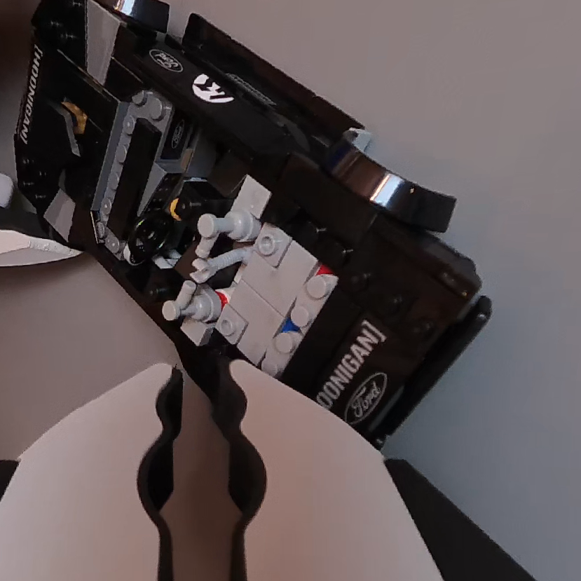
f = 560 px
Is the spot at column 560, row 339 or the spot at column 349, row 26 the nearer one?
Answer: the spot at column 560, row 339
Can you measure the spot at column 349, row 26 to the spot at column 441, row 155?
Answer: 1.5 inches
what depth is the spot at column 133, row 150 at
Answer: 6.2 inches
what depth is the spot at column 433, row 169 at
Answer: 5.5 inches
